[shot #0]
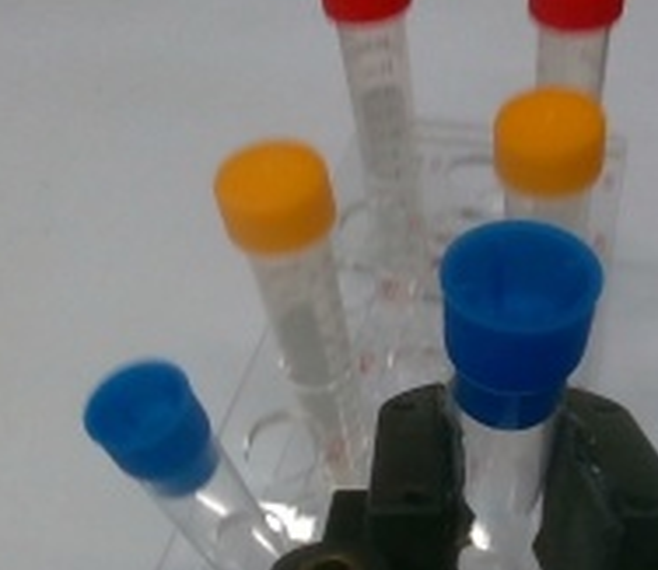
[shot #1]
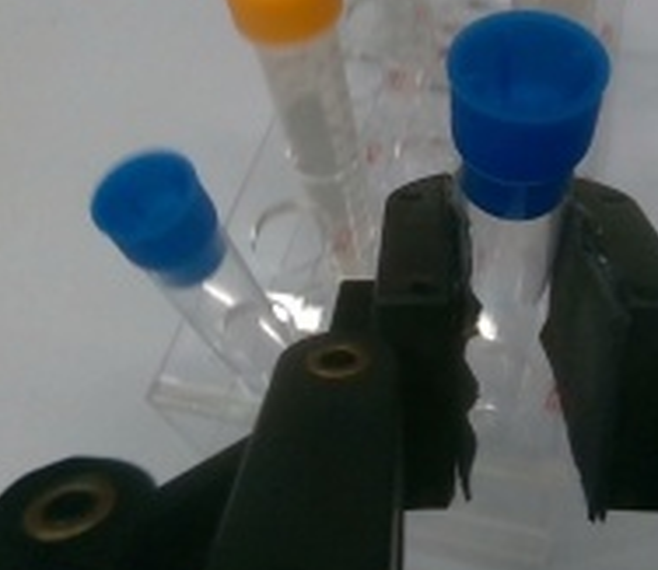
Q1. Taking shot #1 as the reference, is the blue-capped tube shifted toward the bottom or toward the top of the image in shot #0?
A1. Toward the bottom.

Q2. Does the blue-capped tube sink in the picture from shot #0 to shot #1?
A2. No.

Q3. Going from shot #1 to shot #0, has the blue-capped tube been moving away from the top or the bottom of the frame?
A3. The top.

